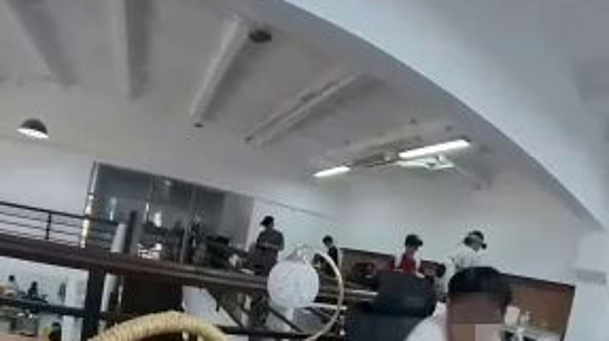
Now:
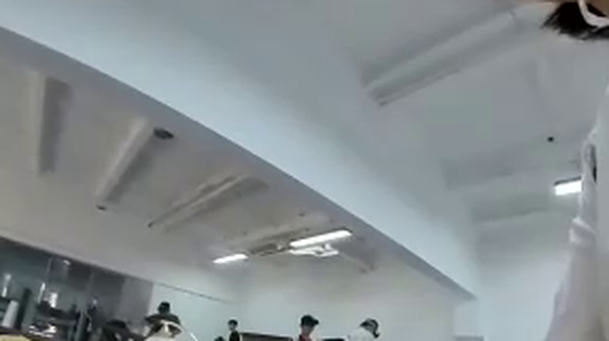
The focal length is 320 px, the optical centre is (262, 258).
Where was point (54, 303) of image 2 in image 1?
[158, 223]
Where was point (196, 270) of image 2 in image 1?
[297, 184]
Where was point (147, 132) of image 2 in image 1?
[241, 37]
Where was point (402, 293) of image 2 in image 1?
[520, 215]
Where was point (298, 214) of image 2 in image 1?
[408, 122]
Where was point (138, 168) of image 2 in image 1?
[233, 80]
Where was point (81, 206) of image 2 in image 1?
[178, 125]
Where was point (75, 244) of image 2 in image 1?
[174, 165]
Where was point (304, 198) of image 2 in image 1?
[422, 102]
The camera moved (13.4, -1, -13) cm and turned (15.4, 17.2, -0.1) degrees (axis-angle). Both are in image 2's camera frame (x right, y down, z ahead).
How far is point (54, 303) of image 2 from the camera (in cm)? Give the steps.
Same point in image 1: (158, 223)
Lens distortion: too large to triangulate
Estimated depth ~ 541.7 cm
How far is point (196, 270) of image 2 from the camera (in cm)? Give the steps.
Same point in image 1: (297, 184)
Lens distortion: small
Corrected for the turn = (297, 184) rotated by (-15.4, -17.2, 0.1) degrees = (200, 272)
Parallax in x = 200 - 196 = 4 px, too small to triangulate
Estimated depth ~ 648.9 cm
